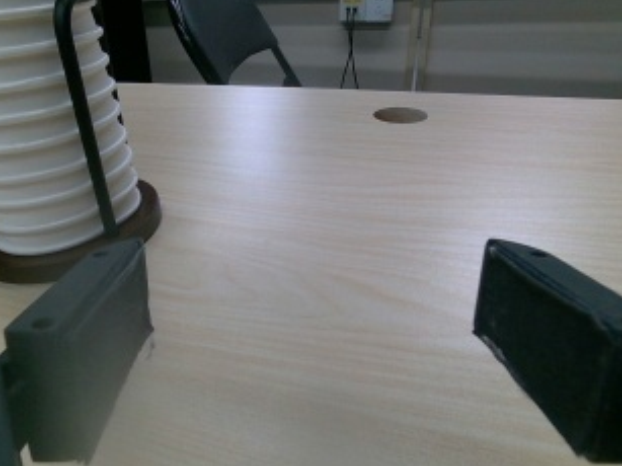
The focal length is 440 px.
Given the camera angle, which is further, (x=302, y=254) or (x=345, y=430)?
(x=302, y=254)

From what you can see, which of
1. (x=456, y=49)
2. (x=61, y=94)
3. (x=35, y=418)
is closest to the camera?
(x=35, y=418)

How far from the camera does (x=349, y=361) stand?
170 millimetres

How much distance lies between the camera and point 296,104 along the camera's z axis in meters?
0.461

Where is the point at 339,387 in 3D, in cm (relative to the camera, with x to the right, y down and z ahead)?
(1.0, 5.6, 16.0)

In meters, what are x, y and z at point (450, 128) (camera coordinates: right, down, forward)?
(0.118, -0.089, 0.385)

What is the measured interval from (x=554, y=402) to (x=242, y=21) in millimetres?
1029

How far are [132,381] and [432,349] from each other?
11.5 centimetres

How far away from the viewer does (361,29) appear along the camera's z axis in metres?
1.492

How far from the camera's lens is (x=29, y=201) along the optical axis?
196 millimetres

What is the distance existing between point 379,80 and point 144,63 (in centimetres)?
90.0

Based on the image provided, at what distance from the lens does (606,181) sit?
11.61 inches

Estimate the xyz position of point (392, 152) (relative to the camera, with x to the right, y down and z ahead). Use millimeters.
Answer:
(61, -61, 342)

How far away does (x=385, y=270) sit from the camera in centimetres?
21.8

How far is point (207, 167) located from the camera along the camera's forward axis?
1.078 ft

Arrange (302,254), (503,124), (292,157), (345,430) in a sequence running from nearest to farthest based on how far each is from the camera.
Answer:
1. (345,430)
2. (302,254)
3. (292,157)
4. (503,124)

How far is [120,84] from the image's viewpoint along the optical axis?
0.567 metres

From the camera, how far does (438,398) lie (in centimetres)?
15.6

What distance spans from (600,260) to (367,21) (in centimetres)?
143.2

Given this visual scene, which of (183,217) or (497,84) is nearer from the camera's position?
(183,217)

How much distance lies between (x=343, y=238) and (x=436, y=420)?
11.4 centimetres

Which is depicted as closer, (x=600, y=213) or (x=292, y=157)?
(x=600, y=213)

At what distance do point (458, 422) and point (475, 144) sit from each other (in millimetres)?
256
